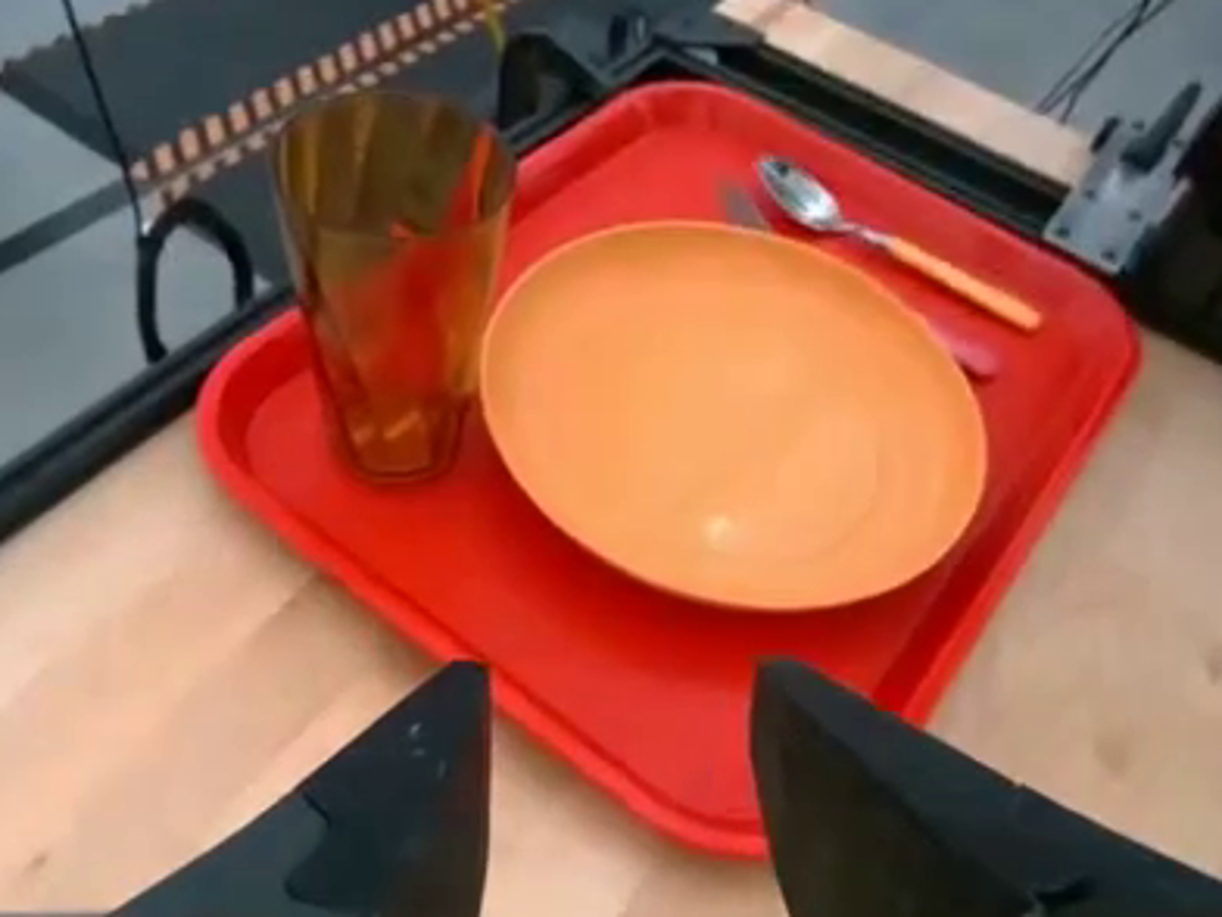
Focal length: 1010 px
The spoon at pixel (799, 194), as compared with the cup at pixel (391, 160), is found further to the right in the image.
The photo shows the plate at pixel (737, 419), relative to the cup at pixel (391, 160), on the right.
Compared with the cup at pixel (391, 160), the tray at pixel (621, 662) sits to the right in the photo.
